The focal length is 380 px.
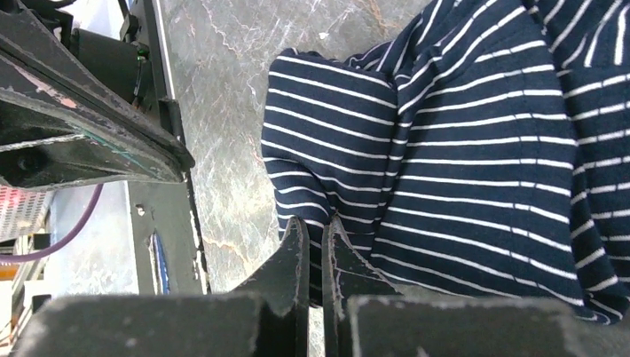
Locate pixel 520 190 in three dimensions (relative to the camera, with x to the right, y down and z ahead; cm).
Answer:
(6.3, 0.4, 11.6)

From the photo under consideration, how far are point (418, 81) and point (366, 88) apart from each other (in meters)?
0.02

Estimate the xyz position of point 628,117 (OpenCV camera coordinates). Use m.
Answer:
(0.084, -0.016, 0.100)

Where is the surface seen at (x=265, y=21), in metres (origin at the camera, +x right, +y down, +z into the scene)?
(-0.031, -0.099, 0.242)

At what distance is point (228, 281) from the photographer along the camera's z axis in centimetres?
24.9

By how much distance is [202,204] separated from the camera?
0.28 metres

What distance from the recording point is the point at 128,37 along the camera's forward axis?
41.3cm

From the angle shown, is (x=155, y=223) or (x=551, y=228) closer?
(x=551, y=228)

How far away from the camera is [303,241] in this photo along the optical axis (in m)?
0.11

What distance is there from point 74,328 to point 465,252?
0.12 m

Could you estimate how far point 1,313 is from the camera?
2.615 ft

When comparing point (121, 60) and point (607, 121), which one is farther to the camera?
point (121, 60)

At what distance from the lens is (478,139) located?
0.13 metres

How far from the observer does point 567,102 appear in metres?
0.11

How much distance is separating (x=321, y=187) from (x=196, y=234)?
17.4cm

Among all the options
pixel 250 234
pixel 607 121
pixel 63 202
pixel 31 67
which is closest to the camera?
pixel 607 121

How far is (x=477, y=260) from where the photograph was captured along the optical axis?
0.407ft

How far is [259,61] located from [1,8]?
0.434 feet

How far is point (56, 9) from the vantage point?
31.0 cm

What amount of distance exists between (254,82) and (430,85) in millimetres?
135

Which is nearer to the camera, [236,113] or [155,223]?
[236,113]

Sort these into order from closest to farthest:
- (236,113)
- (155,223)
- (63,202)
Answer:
1. (236,113)
2. (155,223)
3. (63,202)

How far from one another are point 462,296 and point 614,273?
0.143 ft
